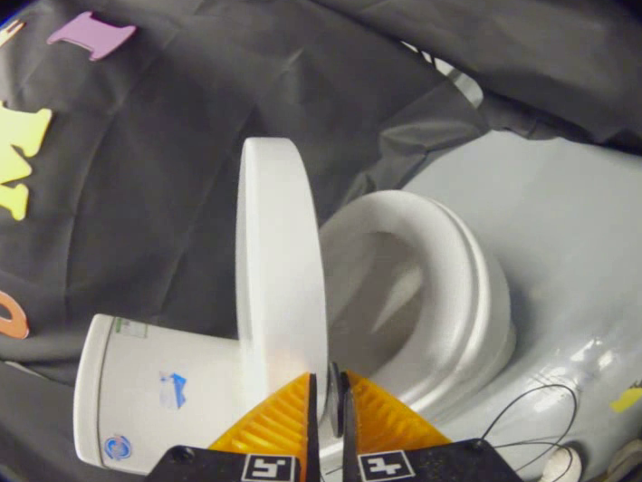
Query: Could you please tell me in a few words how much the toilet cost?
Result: The photo can't show that.
Query: Distance of the white tank near (147, 390) from the lens (mm)? Just the number.
Result: 372
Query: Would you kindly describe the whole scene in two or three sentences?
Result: A white toilet with its lid raised stands out against dark, creased fabric, with a shiny grey surface to the right. Some colourful letter shapes lie on the fabric at the left. The orange fingers of a gripper reach in from the bottom edge.
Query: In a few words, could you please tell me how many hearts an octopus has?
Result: Three hearts
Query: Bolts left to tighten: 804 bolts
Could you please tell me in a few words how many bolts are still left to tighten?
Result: 804 bolts
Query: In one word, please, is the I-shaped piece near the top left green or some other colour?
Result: Purple
Query: What is the distance between the camera and point (120, 87) (mm)? Just the number.
Result: 499
Query: Is the distance from the camera to point (180, 364) greater than the distance to point (90, 197)?
Result: No.
Query: Please tell me whether point (356, 442) or point (160, 428) is farther from the camera.
Result: point (160, 428)
